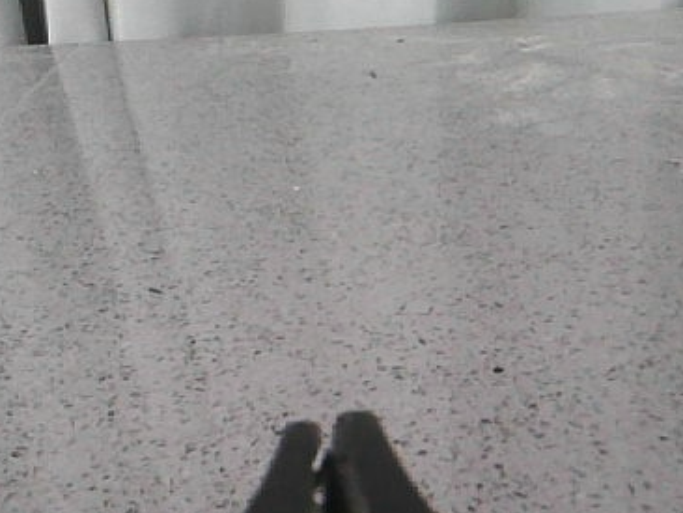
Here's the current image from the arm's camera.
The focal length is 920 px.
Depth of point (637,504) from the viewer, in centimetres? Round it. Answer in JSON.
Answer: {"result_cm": 22}
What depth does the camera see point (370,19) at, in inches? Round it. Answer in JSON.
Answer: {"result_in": 26}
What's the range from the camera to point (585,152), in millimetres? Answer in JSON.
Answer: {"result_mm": 422}
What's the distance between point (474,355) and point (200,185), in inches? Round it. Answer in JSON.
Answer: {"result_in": 7}
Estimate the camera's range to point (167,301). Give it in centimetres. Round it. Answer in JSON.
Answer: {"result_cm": 32}
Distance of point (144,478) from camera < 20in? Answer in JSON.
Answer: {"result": true}
